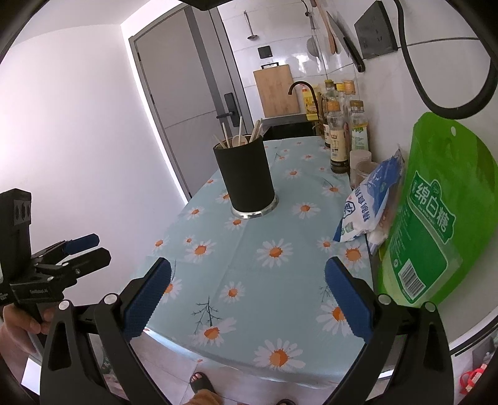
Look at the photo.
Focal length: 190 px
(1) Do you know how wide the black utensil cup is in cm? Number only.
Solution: 10.0
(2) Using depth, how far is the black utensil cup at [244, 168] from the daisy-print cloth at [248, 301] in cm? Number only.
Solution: 24.5
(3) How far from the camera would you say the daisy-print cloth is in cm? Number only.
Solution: 25.8
